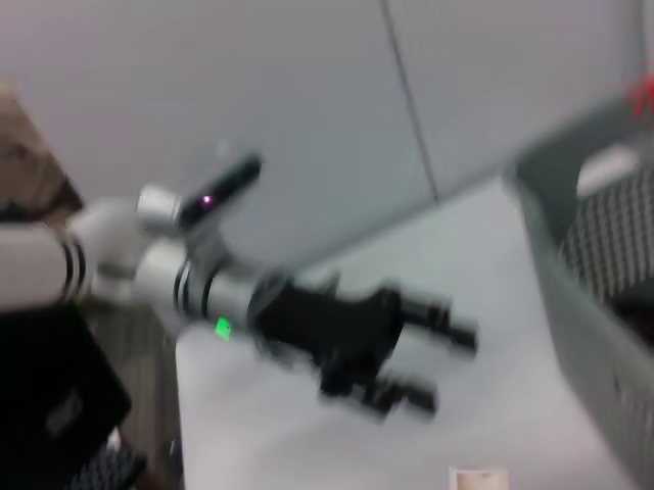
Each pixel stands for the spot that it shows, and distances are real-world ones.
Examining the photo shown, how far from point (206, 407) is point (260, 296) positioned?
246 mm

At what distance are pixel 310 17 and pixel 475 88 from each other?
225 mm

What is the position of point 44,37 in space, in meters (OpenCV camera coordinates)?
(-0.293, -0.213, 0.633)

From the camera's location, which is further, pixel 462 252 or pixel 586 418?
pixel 462 252

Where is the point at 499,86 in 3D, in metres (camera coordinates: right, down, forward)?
(0.205, -0.200, 0.772)

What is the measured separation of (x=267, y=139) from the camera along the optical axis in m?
0.74

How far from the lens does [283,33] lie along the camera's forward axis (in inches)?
26.80

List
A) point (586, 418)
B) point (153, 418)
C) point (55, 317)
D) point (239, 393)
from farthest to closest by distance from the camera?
1. point (153, 418)
2. point (55, 317)
3. point (239, 393)
4. point (586, 418)

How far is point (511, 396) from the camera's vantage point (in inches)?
21.33

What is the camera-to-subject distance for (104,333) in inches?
84.37

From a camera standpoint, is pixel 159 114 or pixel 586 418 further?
pixel 159 114

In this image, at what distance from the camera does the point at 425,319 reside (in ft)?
1.60

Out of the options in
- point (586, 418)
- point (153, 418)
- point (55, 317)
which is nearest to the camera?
point (586, 418)

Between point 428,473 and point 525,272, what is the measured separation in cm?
25.3

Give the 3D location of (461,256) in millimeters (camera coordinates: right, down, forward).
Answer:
(149, 11, 719)

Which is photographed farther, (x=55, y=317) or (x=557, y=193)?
(x=55, y=317)

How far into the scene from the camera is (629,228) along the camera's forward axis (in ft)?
1.75

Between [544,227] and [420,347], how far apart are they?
0.786 ft

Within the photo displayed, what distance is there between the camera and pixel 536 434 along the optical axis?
19.84 inches

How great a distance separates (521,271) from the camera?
0.66 metres

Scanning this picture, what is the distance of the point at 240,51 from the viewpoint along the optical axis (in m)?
0.68

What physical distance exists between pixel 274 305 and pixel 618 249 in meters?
0.30

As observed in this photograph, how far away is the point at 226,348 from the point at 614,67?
23.54 inches
